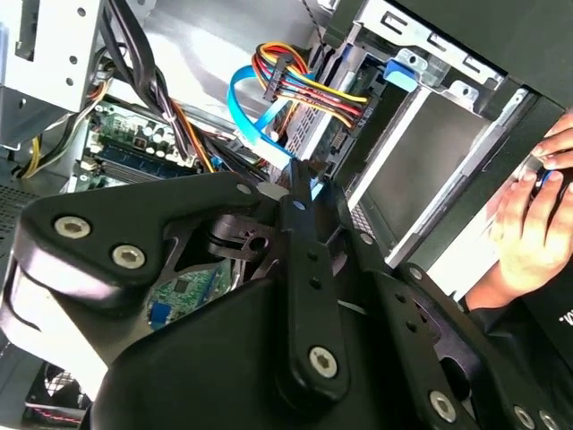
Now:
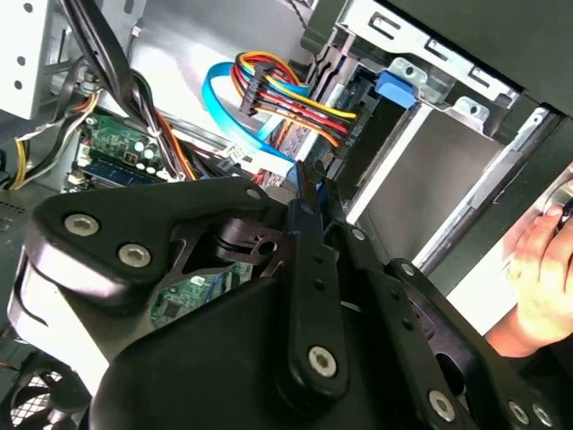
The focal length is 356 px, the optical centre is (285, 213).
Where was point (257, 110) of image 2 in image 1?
[278, 97]
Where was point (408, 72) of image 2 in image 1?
[411, 60]
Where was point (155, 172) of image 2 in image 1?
[164, 155]
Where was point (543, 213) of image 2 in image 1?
[519, 179]
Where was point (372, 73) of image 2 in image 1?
[377, 61]
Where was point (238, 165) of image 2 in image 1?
[245, 147]
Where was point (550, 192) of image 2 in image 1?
[525, 160]
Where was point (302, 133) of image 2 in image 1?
[313, 115]
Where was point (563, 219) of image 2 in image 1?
[537, 184]
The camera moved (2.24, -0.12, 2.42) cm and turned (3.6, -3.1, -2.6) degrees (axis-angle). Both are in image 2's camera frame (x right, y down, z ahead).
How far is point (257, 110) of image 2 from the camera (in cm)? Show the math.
Same point in image 1: (278, 97)
Lens distortion: small
Corrected for the turn = (278, 97) rotated by (-3.6, 3.1, 2.6) degrees = (302, 121)
Parallax in x = 302 - 257 = 45 px
Pixels from centre = 302 - 285 = 17 px
Depth = (focal length * move right - pixels from centre * move ahead) / parallax = (356 * 2.24 - 17 * 2.42) / 45 = (797.44 - 41.14) / 45 = 756.3 / 45 = 16.8 cm
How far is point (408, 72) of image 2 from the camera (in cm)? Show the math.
Same point in image 1: (411, 60)
Lens distortion: small
Corrected for the turn = (411, 60) rotated by (-3.6, 3.1, 2.6) degrees = (436, 89)
Parallax in x = 436 - 408 = 28 px
Pixels from centre = 436 - 285 = 151 px
Depth = (focal length * move right - pixels from centre * move ahead) / parallax = (356 * 2.24 - 151 * 2.42) / 28 = (797.44 - 365.42) / 28 = 432.02 / 28 = 15.4 cm
